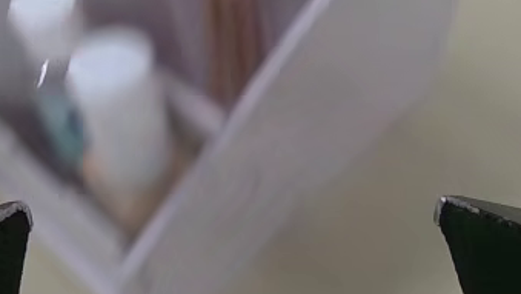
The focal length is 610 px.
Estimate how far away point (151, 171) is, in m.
0.181
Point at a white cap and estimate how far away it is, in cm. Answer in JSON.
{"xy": [46, 16], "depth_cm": 18.9}
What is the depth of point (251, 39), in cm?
26.7
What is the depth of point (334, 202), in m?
0.269
